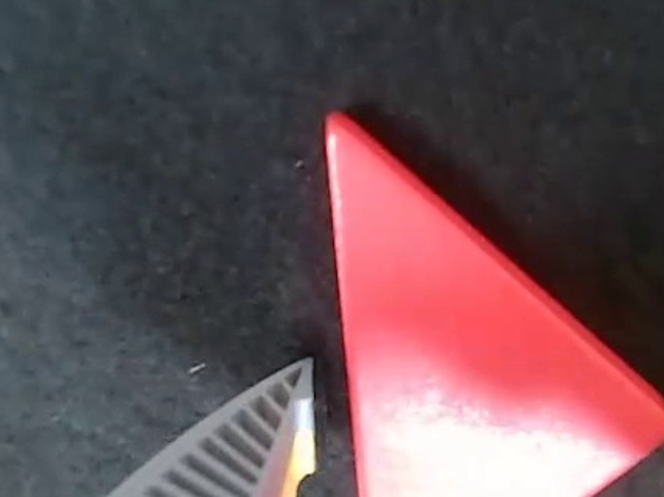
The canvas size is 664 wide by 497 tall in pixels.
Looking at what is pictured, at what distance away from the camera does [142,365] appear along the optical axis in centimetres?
11.5

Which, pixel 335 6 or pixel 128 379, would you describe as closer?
pixel 335 6

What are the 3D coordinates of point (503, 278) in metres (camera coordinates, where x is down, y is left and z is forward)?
(0.004, -0.025, 0.101)

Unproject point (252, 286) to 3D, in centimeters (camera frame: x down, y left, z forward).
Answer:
(0.6, 1.2, 10.8)

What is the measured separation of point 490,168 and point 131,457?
7.7cm

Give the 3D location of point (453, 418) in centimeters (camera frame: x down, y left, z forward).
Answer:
(2.7, -1.9, 10.9)

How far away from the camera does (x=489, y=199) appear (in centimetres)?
9.9

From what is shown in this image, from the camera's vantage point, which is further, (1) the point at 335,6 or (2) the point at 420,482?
(2) the point at 420,482

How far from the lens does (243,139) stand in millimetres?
99

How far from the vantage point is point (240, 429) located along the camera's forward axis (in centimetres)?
10.4

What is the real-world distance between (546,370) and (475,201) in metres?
0.028

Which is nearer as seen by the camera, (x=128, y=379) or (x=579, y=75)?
(x=579, y=75)

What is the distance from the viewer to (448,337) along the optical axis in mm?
105

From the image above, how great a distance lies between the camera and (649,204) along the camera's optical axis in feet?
0.318

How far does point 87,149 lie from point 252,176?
0.023 metres

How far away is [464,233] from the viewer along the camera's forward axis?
0.325 ft

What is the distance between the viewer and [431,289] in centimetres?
10.2

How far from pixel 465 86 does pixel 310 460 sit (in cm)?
6.3

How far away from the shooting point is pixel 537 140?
0.095m

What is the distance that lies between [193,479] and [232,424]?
1.1cm
